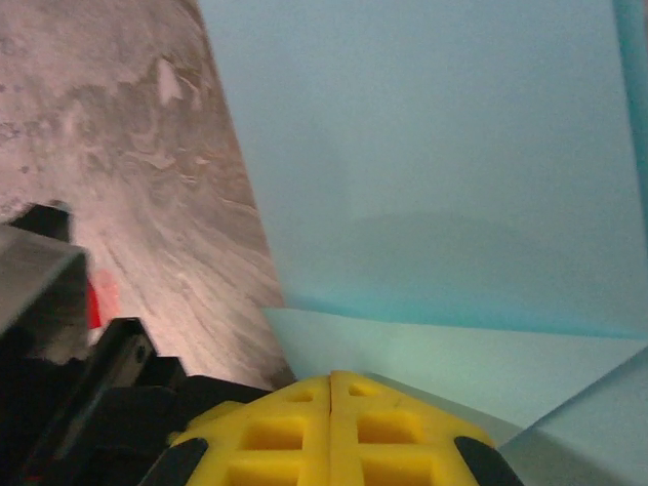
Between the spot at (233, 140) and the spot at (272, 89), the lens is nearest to the spot at (272, 89).
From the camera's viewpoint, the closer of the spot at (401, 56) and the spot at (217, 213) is the spot at (401, 56).
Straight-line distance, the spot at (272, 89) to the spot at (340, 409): 3.4 inches.
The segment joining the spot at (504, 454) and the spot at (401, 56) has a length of 3.3 inches.
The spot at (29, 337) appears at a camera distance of 2.8 inches.
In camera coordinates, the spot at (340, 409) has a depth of 2.9 inches.
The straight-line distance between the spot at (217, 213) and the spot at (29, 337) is 3.6 inches.
